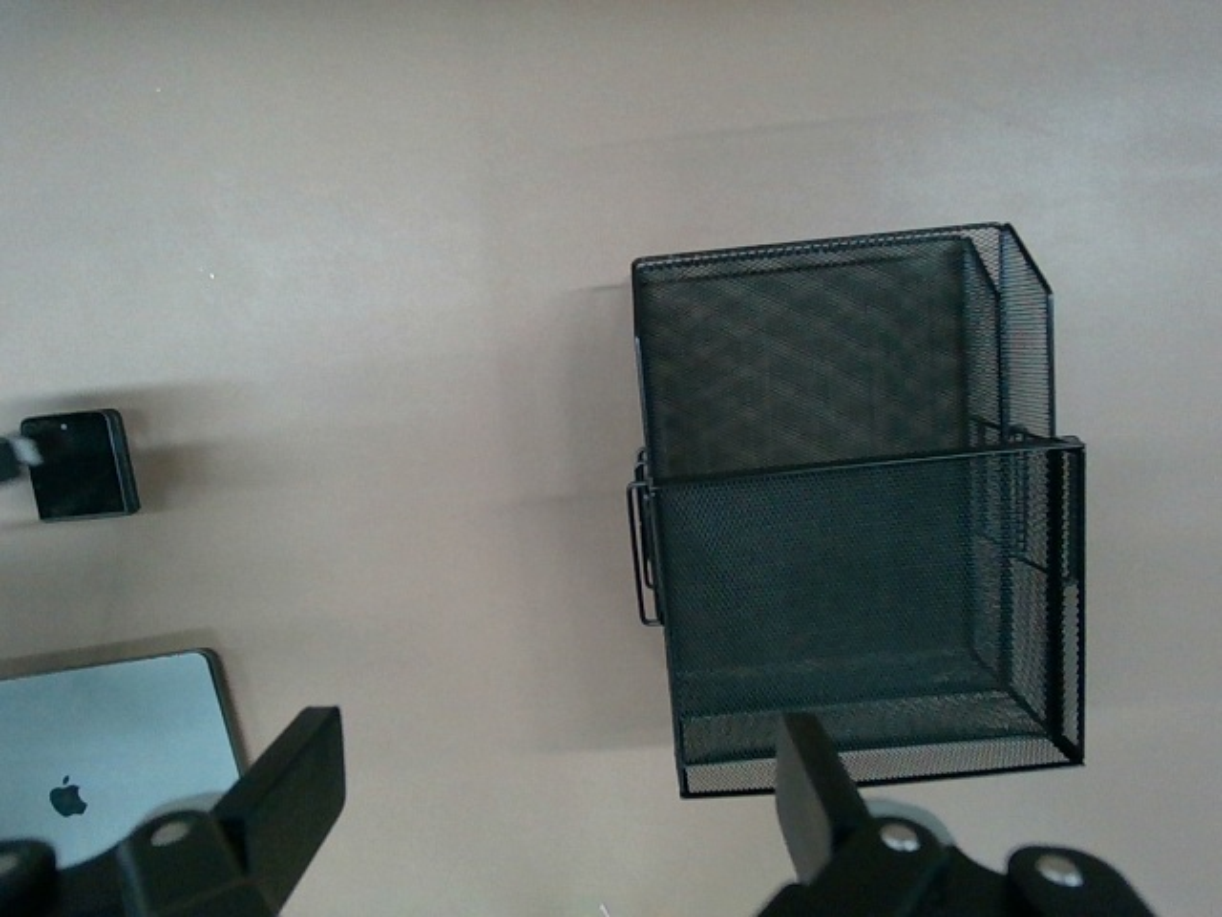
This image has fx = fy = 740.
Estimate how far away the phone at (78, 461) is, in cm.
56.4
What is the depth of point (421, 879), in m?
0.639
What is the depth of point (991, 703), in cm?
51.2
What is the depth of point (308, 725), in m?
0.139
